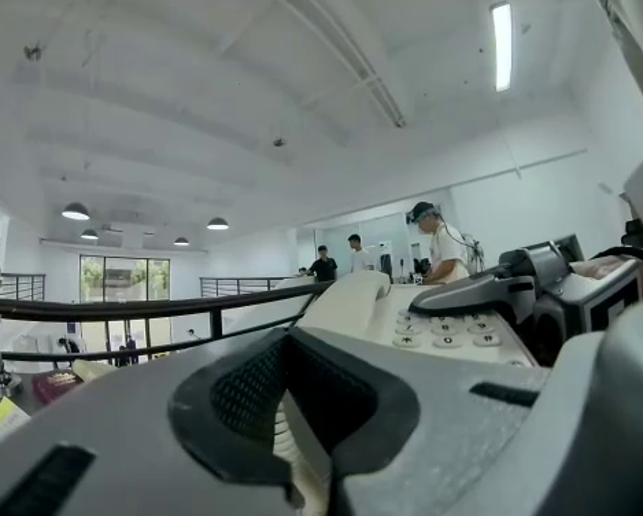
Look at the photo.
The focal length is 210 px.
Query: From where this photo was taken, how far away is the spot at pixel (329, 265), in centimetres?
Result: approx. 441.3 cm
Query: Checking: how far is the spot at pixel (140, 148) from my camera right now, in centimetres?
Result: approx. 285.2 cm
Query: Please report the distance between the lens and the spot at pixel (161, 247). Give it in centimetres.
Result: approx. 604.3 cm
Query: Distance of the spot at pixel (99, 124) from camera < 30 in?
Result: no
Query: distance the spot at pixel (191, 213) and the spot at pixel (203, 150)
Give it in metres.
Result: approx. 3.311 m
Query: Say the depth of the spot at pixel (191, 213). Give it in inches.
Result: approx. 237.6 in
